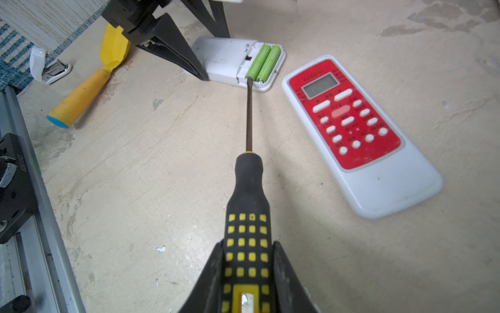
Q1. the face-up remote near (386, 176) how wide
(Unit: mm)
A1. 53 millimetres

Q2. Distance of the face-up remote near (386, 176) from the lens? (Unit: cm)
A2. 11.4 centimetres

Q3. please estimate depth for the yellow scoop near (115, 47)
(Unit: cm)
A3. 30.2 centimetres

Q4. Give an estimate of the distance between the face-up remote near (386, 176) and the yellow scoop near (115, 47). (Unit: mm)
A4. 412 millimetres

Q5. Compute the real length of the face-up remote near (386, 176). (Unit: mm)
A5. 130 millimetres

